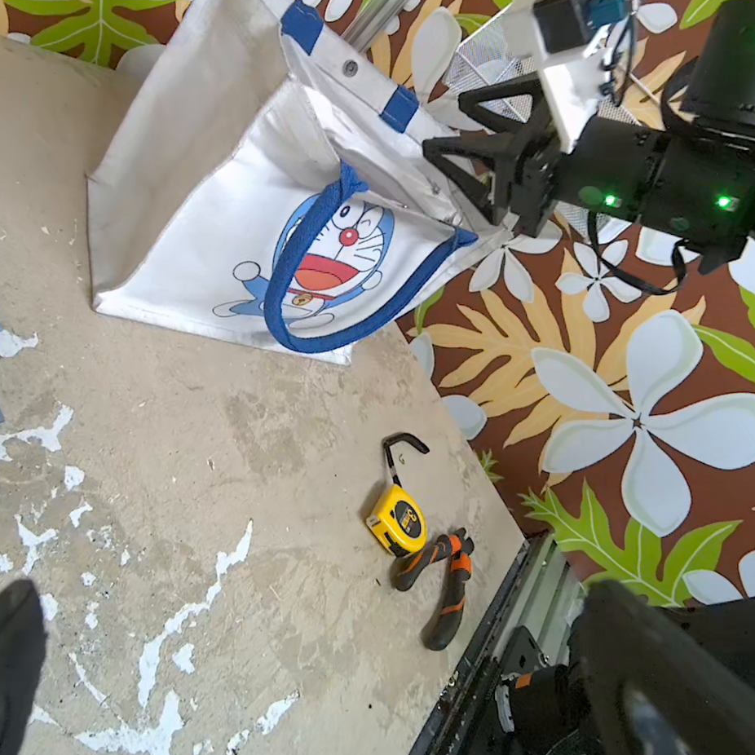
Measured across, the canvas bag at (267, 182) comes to 29.7 cm.
